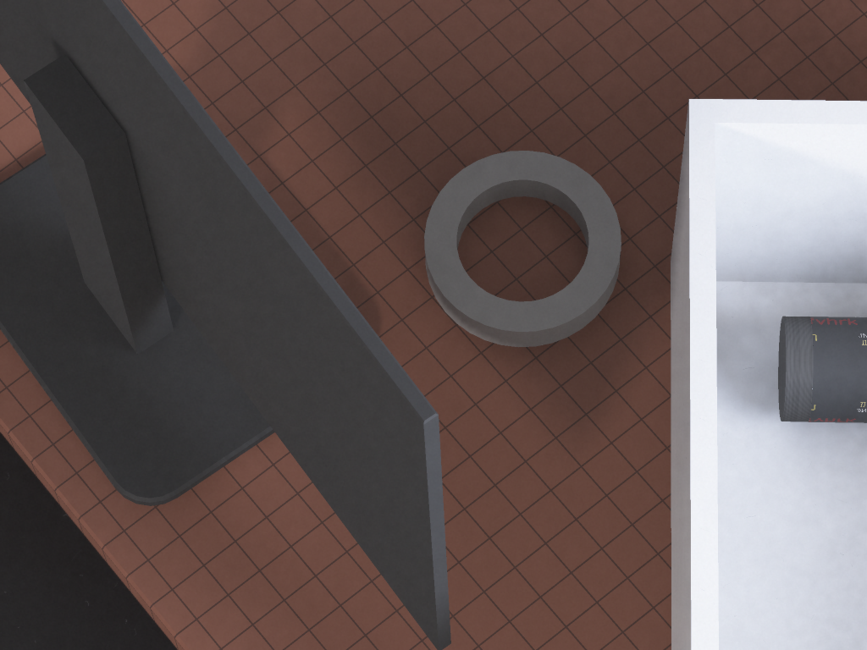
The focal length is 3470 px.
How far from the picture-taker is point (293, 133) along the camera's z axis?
204.3cm

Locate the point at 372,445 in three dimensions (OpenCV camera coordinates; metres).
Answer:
(-0.029, 0.058, 1.653)

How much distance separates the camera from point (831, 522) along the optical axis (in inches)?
76.55

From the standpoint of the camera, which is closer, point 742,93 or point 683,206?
point 683,206

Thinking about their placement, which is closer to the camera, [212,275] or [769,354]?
[212,275]

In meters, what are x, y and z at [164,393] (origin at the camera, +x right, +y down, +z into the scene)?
(-0.153, 0.039, 1.973)

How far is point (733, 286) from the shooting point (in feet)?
6.555

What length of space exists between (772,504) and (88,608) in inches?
35.58

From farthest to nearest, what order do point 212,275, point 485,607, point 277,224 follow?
point 485,607
point 212,275
point 277,224

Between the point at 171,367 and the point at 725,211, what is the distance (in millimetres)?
330

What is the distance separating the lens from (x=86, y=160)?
1734 millimetres

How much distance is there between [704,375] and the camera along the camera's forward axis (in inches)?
68.77

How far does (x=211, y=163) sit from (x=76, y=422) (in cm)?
41.3

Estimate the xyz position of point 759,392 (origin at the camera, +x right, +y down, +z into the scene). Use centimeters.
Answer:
(18.6, 3.8, 197.4)

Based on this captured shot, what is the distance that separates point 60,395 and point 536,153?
30.8cm

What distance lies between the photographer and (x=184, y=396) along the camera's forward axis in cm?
197.3

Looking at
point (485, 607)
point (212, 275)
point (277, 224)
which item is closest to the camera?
point (277, 224)

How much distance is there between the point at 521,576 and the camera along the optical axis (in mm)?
1940

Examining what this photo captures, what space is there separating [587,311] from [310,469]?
209 mm

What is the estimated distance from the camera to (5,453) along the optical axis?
108.88 inches

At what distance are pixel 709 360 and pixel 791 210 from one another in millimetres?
182

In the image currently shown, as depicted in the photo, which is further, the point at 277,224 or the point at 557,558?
the point at 557,558

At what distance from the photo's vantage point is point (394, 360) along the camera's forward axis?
1.524 m
